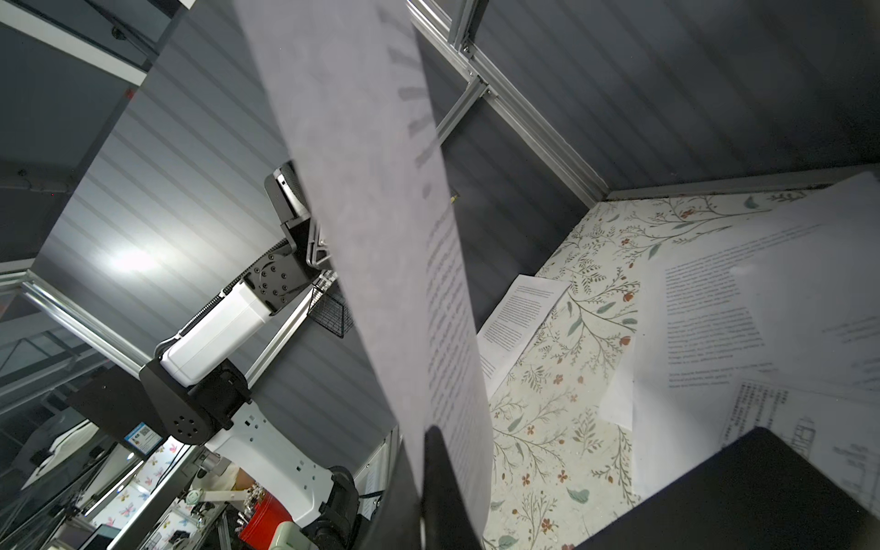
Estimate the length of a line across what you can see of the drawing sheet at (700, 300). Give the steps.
Physical span ≈ 14.6 cm
Edges: (654, 272), (762, 338)
Span in the image = √((762 - 654)² + (338 - 272)²) = 127 px
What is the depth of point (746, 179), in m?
0.425
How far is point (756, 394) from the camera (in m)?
0.258
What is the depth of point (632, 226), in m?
0.539
